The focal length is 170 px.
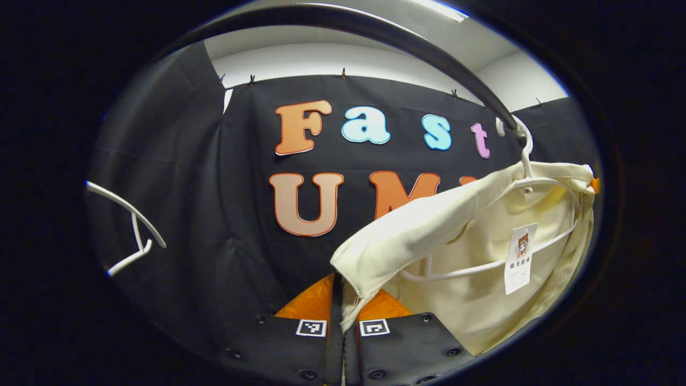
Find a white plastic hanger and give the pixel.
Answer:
(527, 182)

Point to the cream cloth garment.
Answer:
(482, 252)

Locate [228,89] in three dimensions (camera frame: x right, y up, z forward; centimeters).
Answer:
(-79.0, 83.5, 76.2)

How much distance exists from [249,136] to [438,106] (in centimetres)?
108.5

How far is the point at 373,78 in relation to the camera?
809mm

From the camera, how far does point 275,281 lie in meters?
0.756

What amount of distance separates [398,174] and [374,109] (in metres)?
0.404

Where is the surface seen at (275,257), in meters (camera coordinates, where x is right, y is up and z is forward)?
(-0.322, -0.340, 0.742)

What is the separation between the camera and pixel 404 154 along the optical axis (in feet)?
2.461

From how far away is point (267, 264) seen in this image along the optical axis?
2.459ft

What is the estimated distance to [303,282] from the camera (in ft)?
2.413

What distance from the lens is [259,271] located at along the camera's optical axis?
725mm

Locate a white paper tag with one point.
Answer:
(520, 259)

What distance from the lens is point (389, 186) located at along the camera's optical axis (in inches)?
28.68

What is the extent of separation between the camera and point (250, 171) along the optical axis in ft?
2.495

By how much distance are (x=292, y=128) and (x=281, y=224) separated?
0.518 metres

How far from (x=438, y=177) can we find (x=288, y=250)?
813 millimetres
